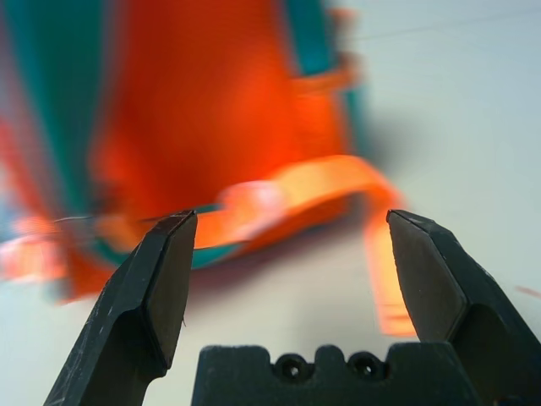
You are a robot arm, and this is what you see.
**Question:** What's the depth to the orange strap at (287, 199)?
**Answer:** Around 20.2 cm.

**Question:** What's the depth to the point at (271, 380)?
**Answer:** Around 5.9 cm.

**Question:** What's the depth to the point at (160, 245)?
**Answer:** Around 9.4 cm.

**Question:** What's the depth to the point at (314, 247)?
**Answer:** Around 26.0 cm.

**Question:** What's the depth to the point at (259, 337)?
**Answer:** Around 22.2 cm.

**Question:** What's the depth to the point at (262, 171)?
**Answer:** Around 21.9 cm.

